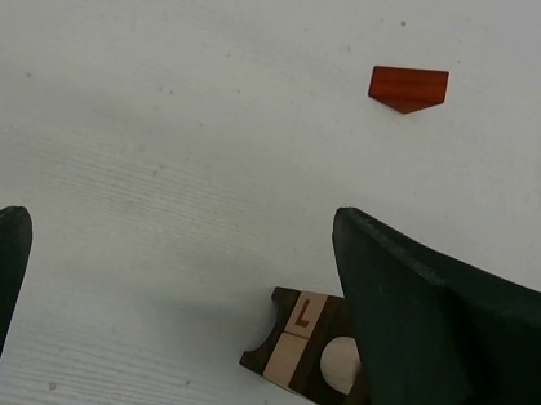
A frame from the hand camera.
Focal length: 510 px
Was the camera aimed too far right to have the reddish-brown block seen at column 409, row 90 centred?
no
Assuming the lens faces south, is the light tan block seen at column 309, row 305 west or east of the reddish-brown block seen at column 409, row 90?
east
